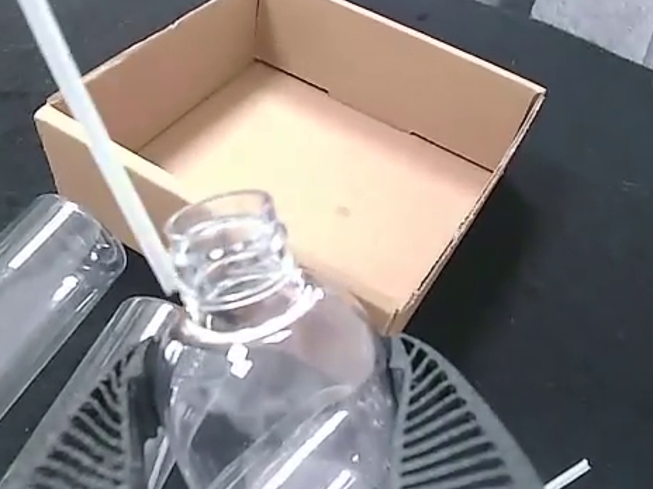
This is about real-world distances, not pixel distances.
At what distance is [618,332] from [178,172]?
20.2 centimetres

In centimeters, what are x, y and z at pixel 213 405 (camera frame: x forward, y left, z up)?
(11.0, 2.0, -2.8)

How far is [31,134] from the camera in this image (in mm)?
306

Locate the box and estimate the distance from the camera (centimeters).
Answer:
(330, 152), 31.5 centimeters

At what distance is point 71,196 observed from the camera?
258mm

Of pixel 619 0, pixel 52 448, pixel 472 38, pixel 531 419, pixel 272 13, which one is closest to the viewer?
pixel 52 448

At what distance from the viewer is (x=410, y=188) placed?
0.306m

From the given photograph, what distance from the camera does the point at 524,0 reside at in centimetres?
56.1

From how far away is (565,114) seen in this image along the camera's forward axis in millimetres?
366

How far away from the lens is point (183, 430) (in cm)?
11.2

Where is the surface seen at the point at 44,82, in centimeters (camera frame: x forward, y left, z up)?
(33.4, 14.9, 8.6)

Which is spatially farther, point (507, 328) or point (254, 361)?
point (507, 328)

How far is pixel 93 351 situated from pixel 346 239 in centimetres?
11.6

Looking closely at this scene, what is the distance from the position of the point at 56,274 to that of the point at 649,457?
22.1 centimetres

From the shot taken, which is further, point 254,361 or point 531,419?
point 531,419

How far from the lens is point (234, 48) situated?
1.081 ft

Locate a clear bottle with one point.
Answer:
(266, 406)

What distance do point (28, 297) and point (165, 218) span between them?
0.180 feet

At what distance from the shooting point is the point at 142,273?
258mm
